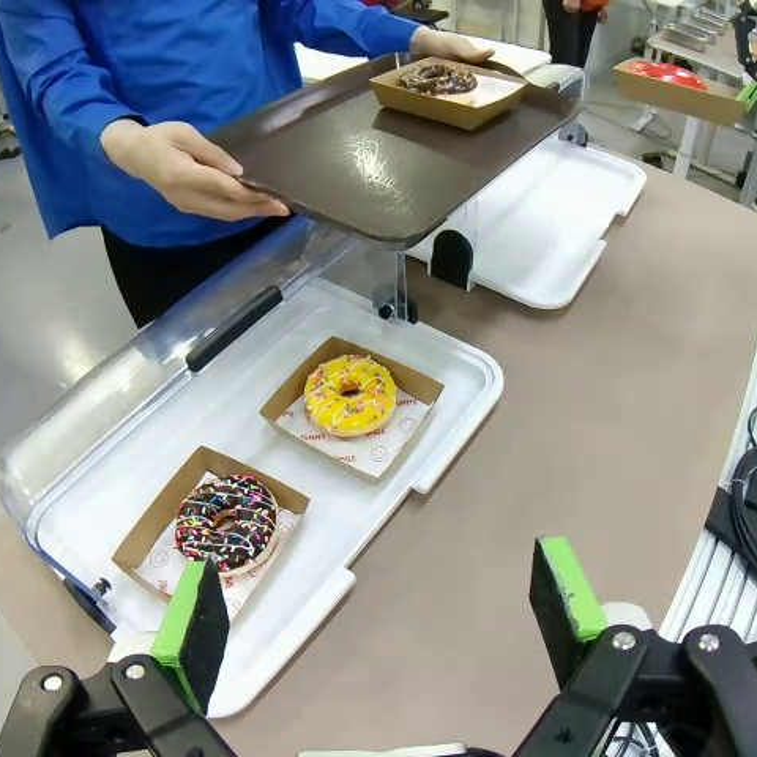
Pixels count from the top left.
The estimated width of the yellow donut @ 350,395 is nine centimetres.
Between the yellow donut @ 350,395 and the dark tray, the more distant from the lens is the yellow donut.
